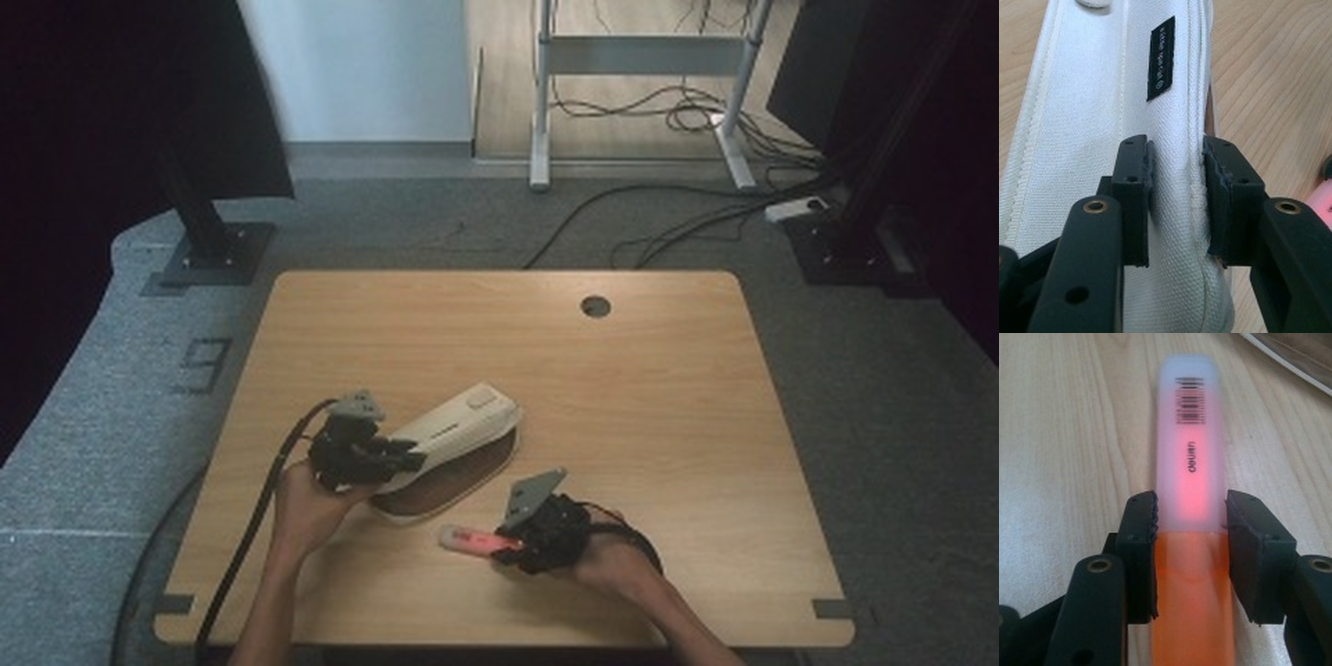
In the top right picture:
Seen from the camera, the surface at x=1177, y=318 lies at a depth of 9.0 centimetres.
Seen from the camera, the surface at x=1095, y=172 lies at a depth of 16.1 centimetres.
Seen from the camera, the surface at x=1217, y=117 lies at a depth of 20.9 centimetres.
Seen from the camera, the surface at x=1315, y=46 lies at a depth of 27.9 centimetres.
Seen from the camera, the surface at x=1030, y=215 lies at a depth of 14.3 centimetres.
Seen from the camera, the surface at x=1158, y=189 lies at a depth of 10.4 centimetres.
